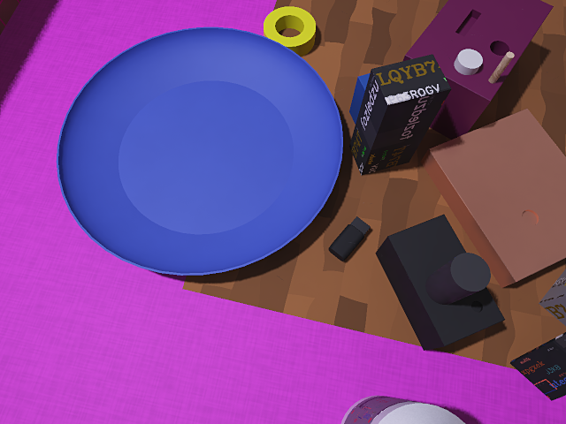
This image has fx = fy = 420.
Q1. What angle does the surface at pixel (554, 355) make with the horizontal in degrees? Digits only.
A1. 62

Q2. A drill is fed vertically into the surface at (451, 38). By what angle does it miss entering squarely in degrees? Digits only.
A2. 0

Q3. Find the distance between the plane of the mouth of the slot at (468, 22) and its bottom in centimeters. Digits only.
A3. 0.8

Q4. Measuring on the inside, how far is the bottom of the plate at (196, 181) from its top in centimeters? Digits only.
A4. 3.0

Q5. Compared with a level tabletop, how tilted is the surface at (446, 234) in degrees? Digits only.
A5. 0

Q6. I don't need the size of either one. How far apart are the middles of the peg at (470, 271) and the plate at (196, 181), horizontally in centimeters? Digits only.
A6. 24.9

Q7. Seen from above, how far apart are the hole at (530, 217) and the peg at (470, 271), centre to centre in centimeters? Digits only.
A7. 11.7

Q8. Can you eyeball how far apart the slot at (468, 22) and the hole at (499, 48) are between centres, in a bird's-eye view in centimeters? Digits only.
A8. 3.9

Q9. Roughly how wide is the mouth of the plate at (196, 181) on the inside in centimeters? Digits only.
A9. 26.4

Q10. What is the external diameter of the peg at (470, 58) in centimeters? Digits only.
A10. 2.2

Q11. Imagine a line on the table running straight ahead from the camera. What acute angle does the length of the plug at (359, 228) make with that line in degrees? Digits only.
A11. 41

